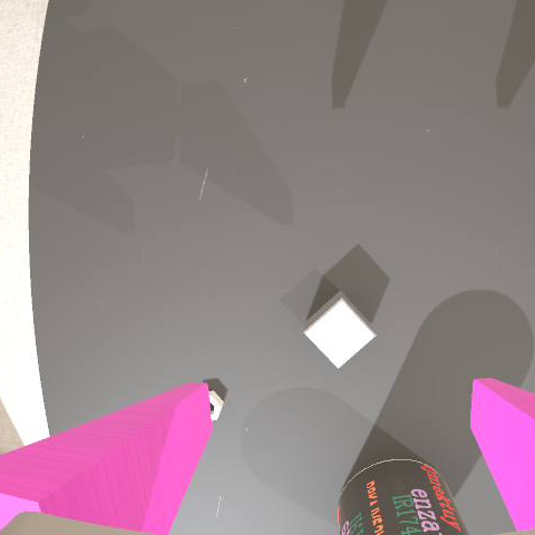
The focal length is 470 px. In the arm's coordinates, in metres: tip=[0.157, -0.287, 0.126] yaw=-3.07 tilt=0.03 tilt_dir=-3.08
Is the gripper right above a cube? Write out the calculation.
Cube: at (339, 329)
Spot straight below the gripper: (333, 335)
Error right in the image ≈ 0.002 m
Error up in the image ≈ 0.003 m
Image right, in the arm's axes = (cos(yaw), sin(yaw)) = (cos(-3.07), sin(-3.07)) = (-0.997, -0.072)
Image up, in the arm's axes = (-sin(yaw), cos(yaw)) = (0.072, -0.997)
Move = error right * image right + error up * image up = 0.002 * (-0.997, -0.072) + 0.003 * (0.072, -0.997) = (-0.002, -0.003) m
Target = tip + move = (0.157, -0.287) + (-0.002, -0.003) = (0.155, -0.290) m
Length of the move = sqrt((-0.002)^2 + (-0.003)^2) = 0.004 m
Lined up (within 0.02 m)? 0.004 < 0.02, so yes
